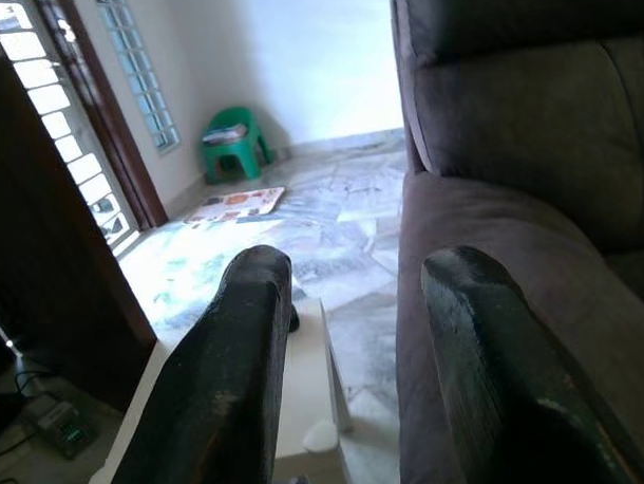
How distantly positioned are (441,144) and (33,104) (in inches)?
27.53

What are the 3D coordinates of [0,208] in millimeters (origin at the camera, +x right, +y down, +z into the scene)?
(-663, -69, 889)

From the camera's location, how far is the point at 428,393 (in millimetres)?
336

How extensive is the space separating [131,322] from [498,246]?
0.700 metres

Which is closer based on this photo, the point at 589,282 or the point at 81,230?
the point at 589,282

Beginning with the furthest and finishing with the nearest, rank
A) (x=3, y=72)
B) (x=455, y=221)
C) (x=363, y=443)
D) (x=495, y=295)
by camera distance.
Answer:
(x=363, y=443)
(x=3, y=72)
(x=455, y=221)
(x=495, y=295)

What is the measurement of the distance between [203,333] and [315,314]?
78.3cm

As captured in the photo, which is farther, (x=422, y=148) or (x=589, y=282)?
(x=422, y=148)

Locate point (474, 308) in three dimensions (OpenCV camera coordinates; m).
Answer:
(0.025, 0.011, 0.070)

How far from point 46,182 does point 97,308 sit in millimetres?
271

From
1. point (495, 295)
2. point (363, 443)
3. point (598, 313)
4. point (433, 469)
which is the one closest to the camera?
point (495, 295)

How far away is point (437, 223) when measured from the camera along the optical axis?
0.597 m

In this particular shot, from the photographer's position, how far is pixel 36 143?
74.2cm

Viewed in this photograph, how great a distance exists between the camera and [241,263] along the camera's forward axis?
8.9cm

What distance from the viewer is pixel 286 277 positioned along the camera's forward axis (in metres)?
0.093

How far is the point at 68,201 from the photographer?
2.536ft

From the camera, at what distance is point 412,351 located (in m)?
0.392

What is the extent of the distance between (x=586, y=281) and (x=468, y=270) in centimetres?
42.9

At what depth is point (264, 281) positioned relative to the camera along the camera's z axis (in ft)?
0.264

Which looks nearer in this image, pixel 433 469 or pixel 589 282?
pixel 433 469

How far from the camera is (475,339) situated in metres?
0.067

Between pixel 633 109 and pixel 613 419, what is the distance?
743 millimetres

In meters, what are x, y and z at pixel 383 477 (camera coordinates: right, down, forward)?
(0.127, 0.484, 0.883)
